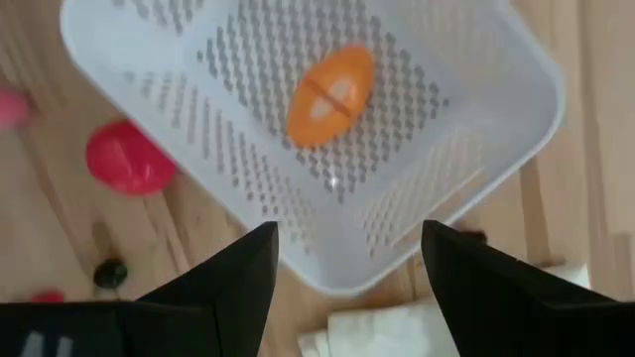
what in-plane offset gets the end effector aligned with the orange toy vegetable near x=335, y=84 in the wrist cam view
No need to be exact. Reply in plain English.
About 0 centimeters left and 4 centimeters up.
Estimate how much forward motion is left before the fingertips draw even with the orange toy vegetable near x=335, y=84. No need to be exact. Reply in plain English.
Still 10 centimeters.
